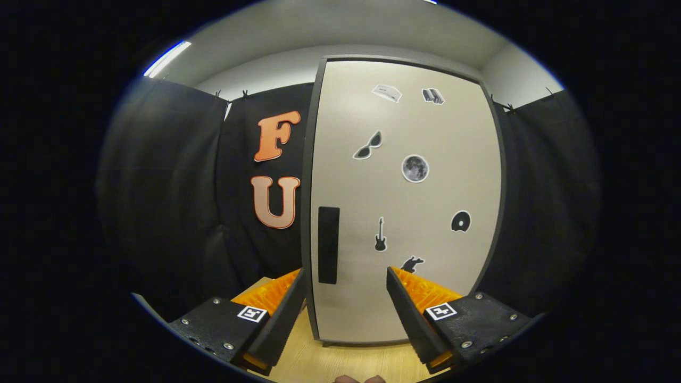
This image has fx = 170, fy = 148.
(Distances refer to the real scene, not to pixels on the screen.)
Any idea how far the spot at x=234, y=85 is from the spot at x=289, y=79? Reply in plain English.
Around 55.1cm.
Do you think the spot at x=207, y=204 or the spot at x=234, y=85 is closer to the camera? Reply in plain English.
The spot at x=207, y=204 sits closer.
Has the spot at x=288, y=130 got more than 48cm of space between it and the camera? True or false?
true
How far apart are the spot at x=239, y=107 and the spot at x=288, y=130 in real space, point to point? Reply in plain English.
Straight line: 50.1cm.
